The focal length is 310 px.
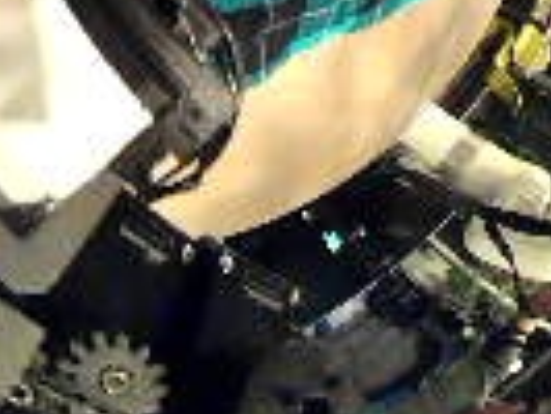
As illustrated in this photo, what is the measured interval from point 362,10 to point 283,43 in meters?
0.054

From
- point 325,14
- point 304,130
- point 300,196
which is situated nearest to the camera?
point 325,14

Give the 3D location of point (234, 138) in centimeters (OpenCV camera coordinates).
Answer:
(-2.9, -4.7, 23.5)

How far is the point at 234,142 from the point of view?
239mm

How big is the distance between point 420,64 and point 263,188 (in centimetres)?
21.7

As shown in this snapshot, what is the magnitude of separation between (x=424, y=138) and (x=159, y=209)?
0.463m

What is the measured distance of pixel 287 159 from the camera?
1.019 feet

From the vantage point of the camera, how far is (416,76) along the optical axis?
0.352m

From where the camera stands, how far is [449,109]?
3.735m

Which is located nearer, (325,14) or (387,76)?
(325,14)

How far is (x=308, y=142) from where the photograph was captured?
307mm

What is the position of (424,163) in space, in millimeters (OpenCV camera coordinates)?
(262, -50, 594)

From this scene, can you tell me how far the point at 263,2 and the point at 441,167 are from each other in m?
0.543

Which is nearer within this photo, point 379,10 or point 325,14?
point 325,14

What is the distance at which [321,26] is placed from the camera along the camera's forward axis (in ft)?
0.499

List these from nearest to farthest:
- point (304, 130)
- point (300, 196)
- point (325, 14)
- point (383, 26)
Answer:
1. point (325, 14)
2. point (383, 26)
3. point (304, 130)
4. point (300, 196)

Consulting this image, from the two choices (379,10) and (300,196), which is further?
(300,196)

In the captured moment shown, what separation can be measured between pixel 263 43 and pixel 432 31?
0.254 meters

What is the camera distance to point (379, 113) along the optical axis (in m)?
0.359

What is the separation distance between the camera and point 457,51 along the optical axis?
1.311 feet

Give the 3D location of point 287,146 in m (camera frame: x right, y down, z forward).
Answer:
(0.011, -0.051, 0.290)

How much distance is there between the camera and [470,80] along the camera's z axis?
3461 mm

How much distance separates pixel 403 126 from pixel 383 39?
0.800 feet
